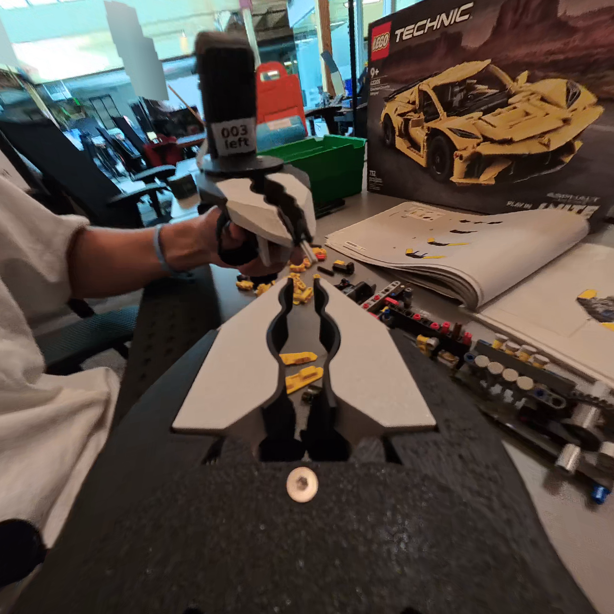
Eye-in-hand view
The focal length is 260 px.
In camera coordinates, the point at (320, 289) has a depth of 12.1 centimeters.
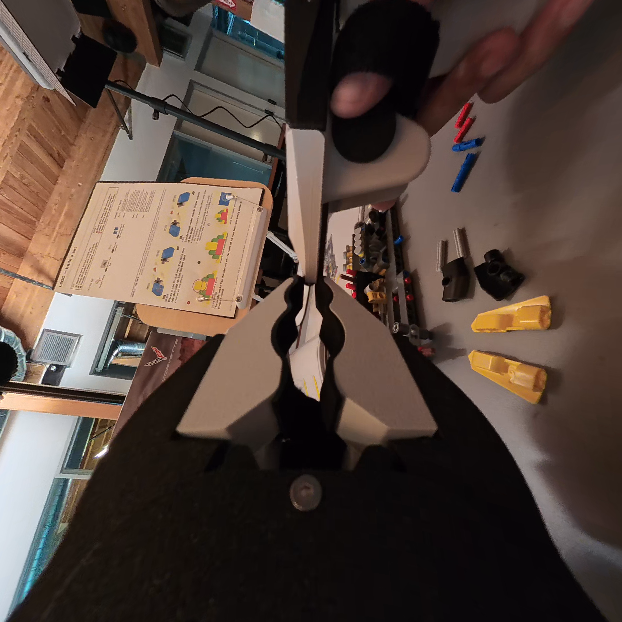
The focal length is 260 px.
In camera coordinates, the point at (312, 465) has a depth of 8.2 centimeters.
